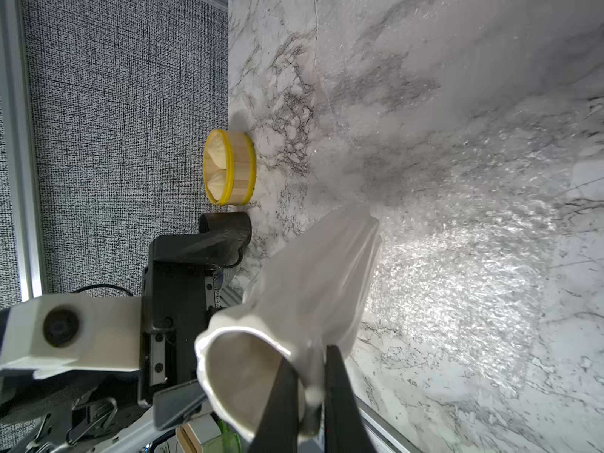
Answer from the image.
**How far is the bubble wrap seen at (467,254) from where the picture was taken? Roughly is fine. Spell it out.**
ten inches

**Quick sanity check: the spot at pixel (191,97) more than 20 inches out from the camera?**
yes

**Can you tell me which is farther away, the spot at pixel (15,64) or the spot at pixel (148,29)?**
the spot at pixel (148,29)

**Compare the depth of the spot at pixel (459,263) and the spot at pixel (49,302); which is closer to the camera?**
the spot at pixel (49,302)

